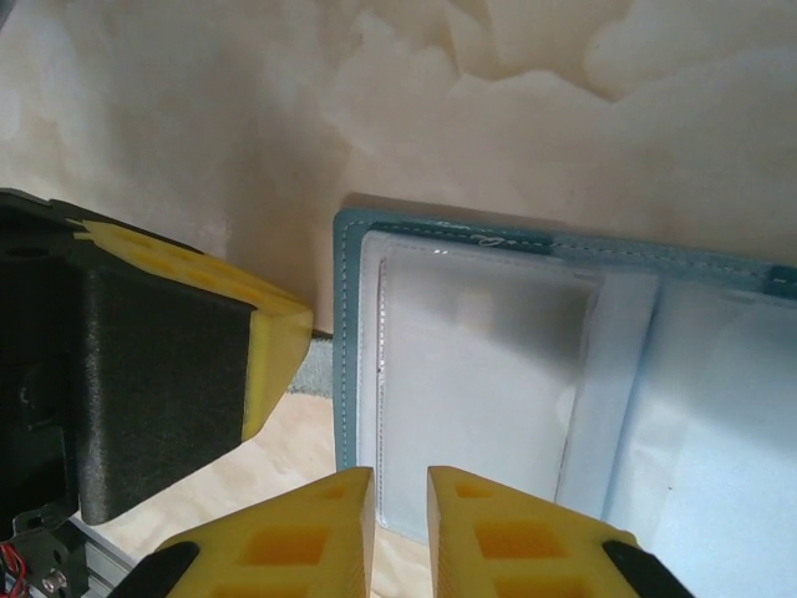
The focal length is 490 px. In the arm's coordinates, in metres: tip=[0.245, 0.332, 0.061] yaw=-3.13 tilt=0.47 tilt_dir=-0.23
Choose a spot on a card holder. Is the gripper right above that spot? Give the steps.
Card holder: at (561, 399)
Going straight down, the gripper lands at: (479, 380)
Error right in the picture ≈ 0.022 m
Error up in the picture ≈ 0.000 m
Picture right, in the arm's axes = (cos(yaw), sin(yaw)) = (cos(-3.13), sin(-3.13)) = (-1.000, -0.012)
Picture up, in the arm's axes = (-sin(yaw), cos(yaw)) = (0.012, -1.000)
Move = error right × picture right + error up × picture up = 0.022 × (-1.000, -0.012) + 0.000 × (0.012, -1.000) = (-0.022, 0.000) m
Goal = tip + move = (0.245, 0.332) + (-0.022, 0.000) = (0.223, 0.332) m
Length of the move = √((-0.022)² + 0.000²) = 0.022 m
Lined up (within 0.02 m)? 0.022 ≥ 0.02, so no
